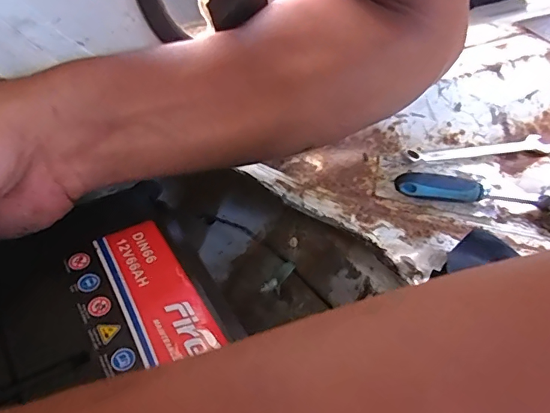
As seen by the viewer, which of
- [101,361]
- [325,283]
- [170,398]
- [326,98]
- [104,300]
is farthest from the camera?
[325,283]

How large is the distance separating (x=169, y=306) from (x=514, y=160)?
1.062ft

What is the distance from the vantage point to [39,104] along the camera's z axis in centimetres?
18.1

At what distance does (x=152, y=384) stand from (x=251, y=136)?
0.523 ft

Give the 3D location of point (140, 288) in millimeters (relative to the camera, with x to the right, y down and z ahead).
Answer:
(-67, 41, 222)

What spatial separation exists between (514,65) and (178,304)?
1.273 ft

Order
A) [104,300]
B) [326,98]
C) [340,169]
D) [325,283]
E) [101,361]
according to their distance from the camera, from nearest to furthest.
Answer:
[101,361] → [104,300] → [326,98] → [325,283] → [340,169]

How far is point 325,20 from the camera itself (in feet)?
0.909

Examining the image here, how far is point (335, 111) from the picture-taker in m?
0.275

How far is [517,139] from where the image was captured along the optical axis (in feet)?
1.334

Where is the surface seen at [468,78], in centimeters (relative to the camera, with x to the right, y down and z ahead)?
(16.8, -11.1, 40.8)

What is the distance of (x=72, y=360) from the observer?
19.4 centimetres

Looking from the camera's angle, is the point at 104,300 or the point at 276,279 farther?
the point at 276,279

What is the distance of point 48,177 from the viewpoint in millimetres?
193

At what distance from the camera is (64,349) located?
19.7cm

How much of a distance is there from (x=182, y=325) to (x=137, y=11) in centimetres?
19.0

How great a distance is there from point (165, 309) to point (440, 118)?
29.3 centimetres

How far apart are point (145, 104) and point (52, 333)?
114 mm

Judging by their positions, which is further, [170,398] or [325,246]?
[325,246]

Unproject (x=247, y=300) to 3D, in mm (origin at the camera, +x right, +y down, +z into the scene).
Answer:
(-24, 80, 380)

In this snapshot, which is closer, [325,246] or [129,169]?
[129,169]

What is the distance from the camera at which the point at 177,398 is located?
0.106 metres

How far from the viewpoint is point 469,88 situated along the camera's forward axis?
0.405 metres
